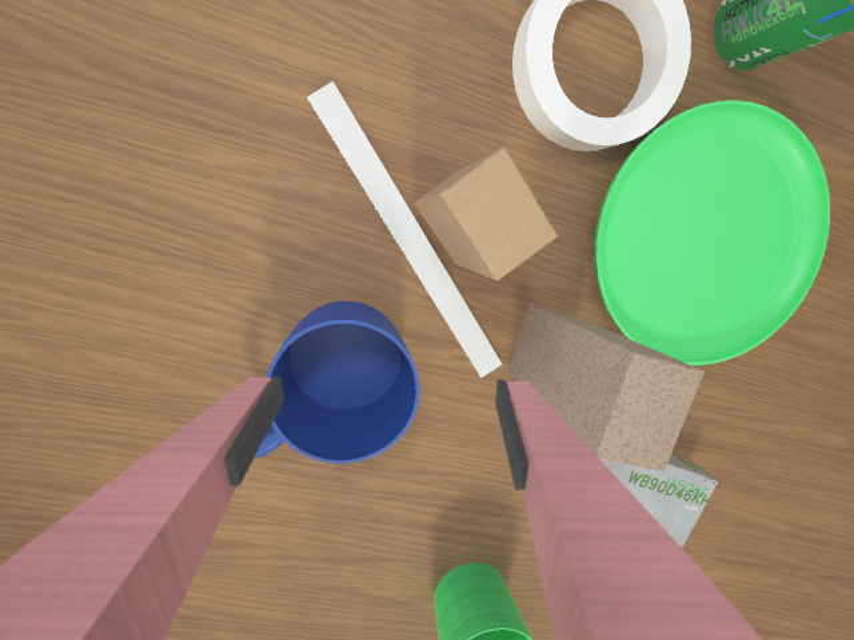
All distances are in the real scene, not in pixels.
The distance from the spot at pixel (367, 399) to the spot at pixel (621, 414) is 7 inches.
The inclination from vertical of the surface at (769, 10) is 0°.
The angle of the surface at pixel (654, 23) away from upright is 0°.
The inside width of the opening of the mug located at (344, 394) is 3 inches.
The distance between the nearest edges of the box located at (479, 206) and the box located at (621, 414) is 2 inches.
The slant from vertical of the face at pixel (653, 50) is 0°.
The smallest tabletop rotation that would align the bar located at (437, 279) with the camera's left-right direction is 58°.
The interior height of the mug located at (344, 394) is 3 inches.
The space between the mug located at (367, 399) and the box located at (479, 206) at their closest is 2 inches.
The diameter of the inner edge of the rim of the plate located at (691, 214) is 7 inches.
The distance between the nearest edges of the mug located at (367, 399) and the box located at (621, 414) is 3 inches.
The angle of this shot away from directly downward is 15°.
